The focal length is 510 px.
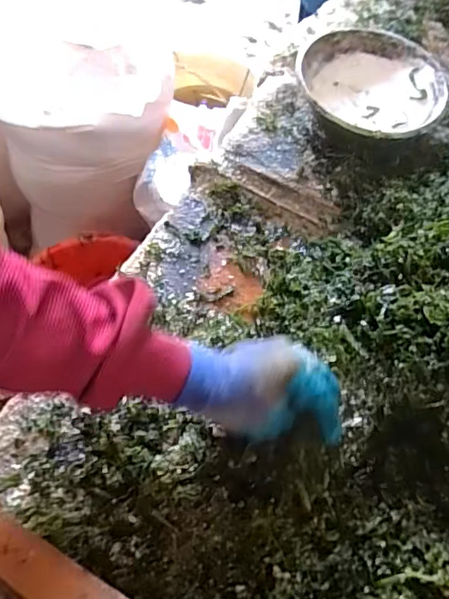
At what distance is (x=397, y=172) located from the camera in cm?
62.4

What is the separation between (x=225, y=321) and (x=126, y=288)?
17.2cm

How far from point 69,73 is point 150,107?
29.1 centimetres

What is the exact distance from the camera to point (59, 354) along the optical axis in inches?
13.86

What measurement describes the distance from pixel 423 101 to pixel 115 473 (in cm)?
57.5

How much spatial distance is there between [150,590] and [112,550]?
0.045m

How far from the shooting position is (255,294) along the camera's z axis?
1.876 ft

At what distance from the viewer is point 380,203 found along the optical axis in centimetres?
58.2

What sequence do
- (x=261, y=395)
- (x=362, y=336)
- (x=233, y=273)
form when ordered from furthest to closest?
1. (x=233, y=273)
2. (x=362, y=336)
3. (x=261, y=395)

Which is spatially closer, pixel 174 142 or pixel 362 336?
pixel 362 336

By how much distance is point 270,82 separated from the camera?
70.2 cm

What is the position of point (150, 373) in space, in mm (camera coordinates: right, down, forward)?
(-55, 55, 387)

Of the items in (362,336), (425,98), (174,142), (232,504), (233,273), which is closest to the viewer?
(232,504)

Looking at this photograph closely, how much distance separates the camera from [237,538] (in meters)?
0.419

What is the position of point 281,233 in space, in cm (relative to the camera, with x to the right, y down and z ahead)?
(6.9, -8.0, 61.9)

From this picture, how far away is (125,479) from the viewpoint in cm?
44.7

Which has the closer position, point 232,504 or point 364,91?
point 232,504

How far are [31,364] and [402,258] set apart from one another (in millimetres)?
372

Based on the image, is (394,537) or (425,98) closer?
(394,537)

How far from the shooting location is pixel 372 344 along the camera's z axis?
50.2 centimetres

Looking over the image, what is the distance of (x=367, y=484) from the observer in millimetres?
466

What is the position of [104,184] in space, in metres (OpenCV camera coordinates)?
(-0.273, -0.262, 1.168)

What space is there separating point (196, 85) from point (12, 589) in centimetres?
136.8
